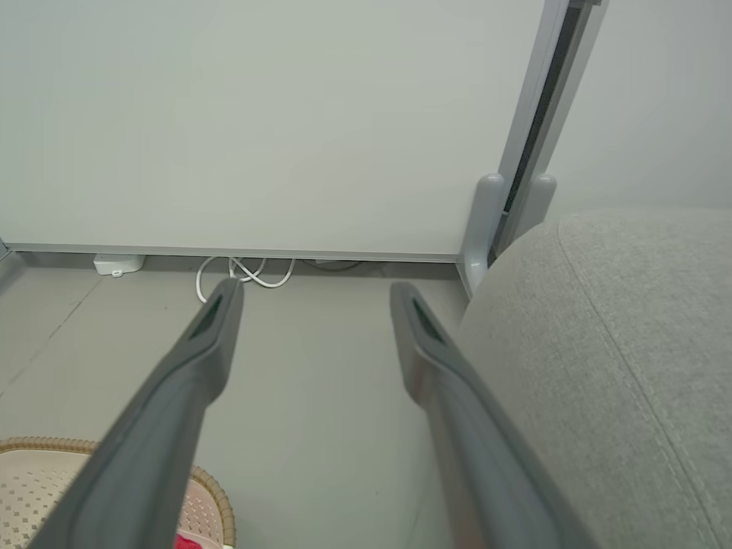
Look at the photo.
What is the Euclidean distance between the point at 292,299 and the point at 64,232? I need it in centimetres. 47.2 centimetres
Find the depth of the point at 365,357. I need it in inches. 24.7 inches
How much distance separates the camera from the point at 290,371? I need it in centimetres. 59.3 centimetres
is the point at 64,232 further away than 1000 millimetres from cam no
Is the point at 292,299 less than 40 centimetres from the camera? no
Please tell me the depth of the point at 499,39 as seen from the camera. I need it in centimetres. 49.0 centimetres
